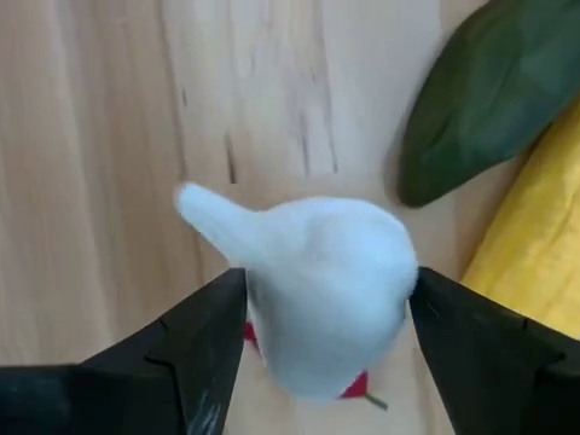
Query: In a top-bottom mirrored copy of this photo, which side shows the yellow corn cob, left or right?
Options: right | left
Result: right
Query: Should the camera pan right to bring the yellow corn cob to the centre of the shot?
Options: no | yes
Result: yes
